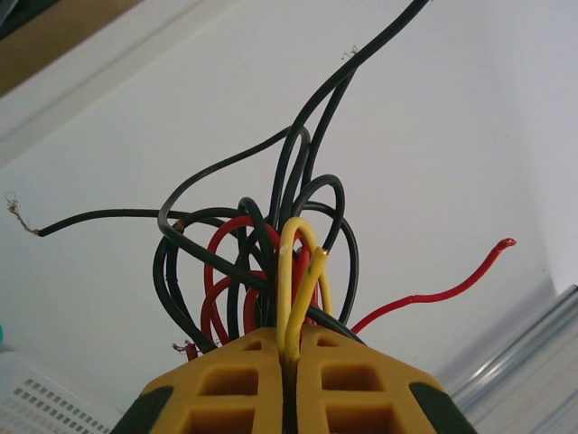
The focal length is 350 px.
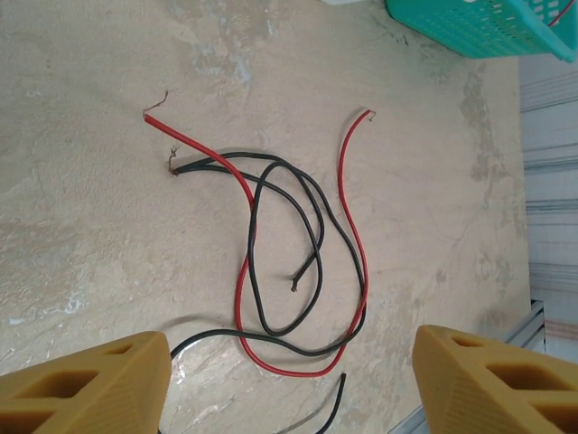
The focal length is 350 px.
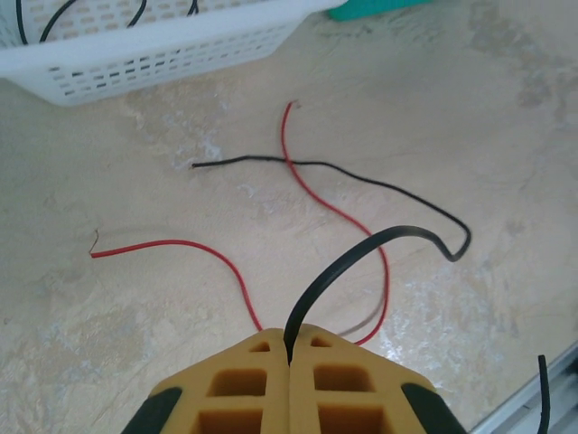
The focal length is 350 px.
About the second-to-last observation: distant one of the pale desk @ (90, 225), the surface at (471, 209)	the surface at (471, 209)
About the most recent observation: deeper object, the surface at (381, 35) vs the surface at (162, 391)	the surface at (381, 35)
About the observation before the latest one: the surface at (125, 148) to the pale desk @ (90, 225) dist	42 mm
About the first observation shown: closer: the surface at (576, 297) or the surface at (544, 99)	the surface at (544, 99)
